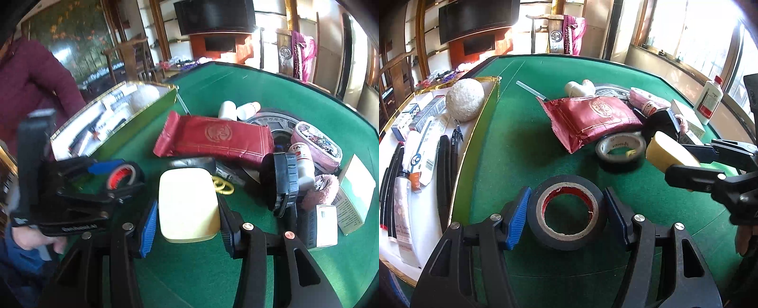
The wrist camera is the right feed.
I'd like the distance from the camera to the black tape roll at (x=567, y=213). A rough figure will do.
5 inches
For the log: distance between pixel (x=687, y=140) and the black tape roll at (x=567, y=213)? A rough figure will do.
9 inches
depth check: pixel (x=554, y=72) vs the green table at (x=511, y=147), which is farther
Pixel (x=554, y=72)
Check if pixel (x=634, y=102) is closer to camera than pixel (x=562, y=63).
Yep
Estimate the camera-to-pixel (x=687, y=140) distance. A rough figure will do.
7 inches
